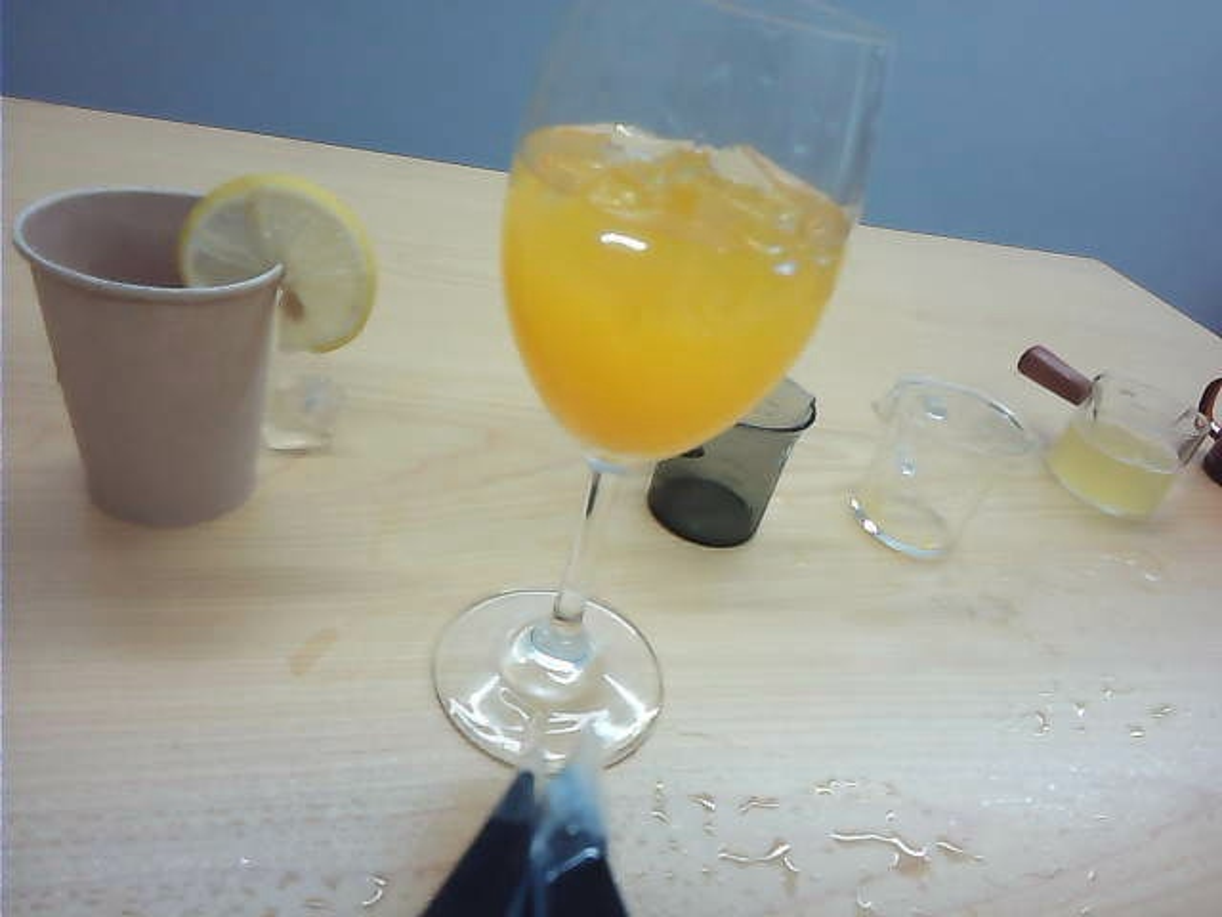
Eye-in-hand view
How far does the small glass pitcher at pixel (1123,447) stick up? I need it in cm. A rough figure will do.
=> about 4 centimeters
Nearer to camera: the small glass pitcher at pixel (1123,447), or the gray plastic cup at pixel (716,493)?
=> the gray plastic cup
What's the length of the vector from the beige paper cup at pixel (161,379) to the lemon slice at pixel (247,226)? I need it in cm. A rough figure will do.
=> about 5 centimeters
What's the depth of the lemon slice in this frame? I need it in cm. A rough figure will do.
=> about 27 centimeters
